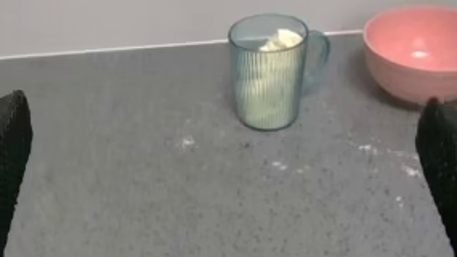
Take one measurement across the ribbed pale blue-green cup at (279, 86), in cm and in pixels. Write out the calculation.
Real span ≈ 12.6 cm
Endpoints: (279, 15), (279, 129)
Apparent span = 129 − 15 = 114 px
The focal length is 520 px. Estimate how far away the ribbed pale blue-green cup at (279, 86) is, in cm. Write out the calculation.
Depth = focal length × real span ÷ apparent span = 520 × 12.6 ÷ 114 = 57.5 cm
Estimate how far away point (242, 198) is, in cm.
51.3
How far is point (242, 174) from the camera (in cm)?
54.0
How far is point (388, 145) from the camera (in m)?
0.548
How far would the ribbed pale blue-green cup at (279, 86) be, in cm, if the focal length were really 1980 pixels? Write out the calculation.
Depth = focal length × real span ÷ apparent span = 1980 × 12.6 ÷ 114 = 218.8 cm
